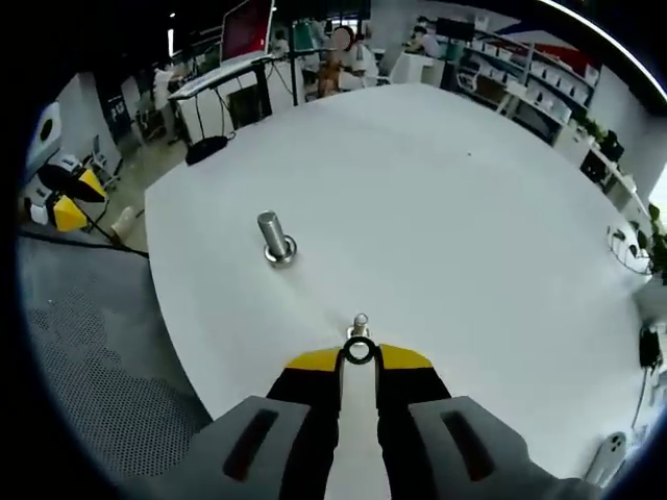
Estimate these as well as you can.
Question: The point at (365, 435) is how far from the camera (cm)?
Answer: 14.0 centimetres

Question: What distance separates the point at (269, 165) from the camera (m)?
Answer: 0.354 metres

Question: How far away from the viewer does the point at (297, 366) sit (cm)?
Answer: 8.3 centimetres

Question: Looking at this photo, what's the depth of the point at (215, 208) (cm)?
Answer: 29.5 centimetres

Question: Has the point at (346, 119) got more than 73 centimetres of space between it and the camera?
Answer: No

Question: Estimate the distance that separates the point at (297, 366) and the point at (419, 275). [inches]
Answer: 7.1 inches

